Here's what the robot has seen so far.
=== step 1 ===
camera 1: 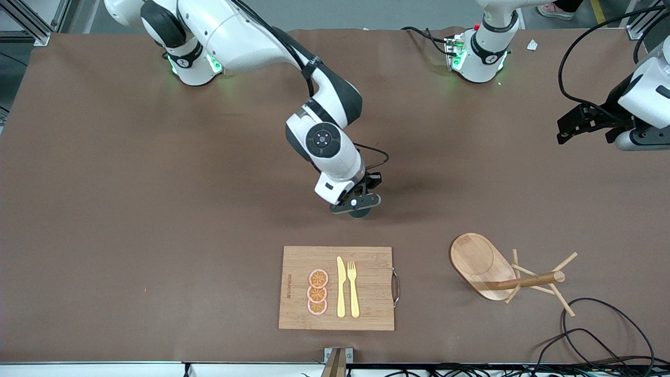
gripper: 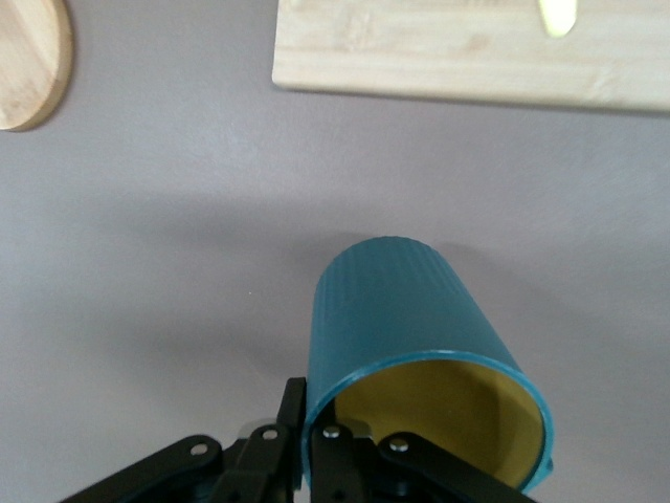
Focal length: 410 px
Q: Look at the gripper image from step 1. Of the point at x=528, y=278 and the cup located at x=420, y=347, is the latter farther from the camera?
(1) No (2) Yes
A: 1
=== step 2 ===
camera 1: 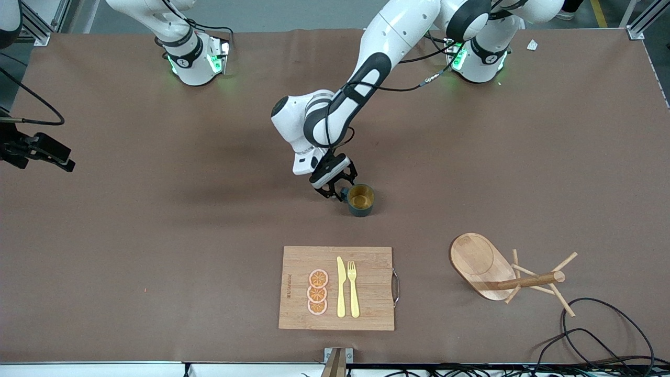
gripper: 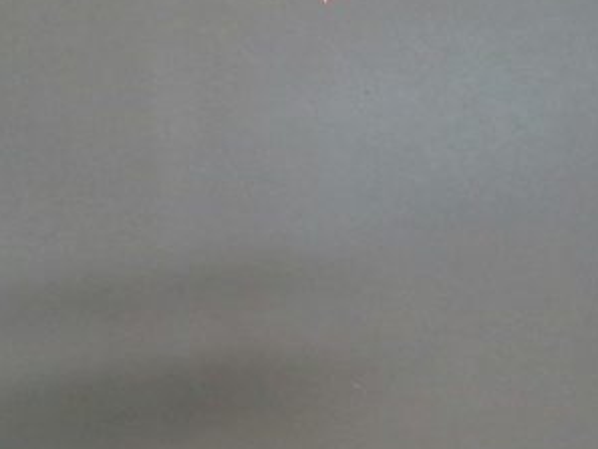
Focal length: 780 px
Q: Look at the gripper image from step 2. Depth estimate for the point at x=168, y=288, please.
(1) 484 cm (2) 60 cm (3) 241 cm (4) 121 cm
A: 2
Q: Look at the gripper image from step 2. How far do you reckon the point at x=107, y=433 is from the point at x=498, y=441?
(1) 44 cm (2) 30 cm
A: 2
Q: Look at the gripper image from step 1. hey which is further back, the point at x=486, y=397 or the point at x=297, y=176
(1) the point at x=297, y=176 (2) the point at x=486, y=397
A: 1
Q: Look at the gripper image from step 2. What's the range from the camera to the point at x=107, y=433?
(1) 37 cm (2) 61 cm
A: 2
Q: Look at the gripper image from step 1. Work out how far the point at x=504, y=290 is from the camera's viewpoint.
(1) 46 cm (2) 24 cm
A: 2
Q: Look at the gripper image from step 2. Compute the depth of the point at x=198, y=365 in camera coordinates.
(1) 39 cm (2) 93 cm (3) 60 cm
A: 3
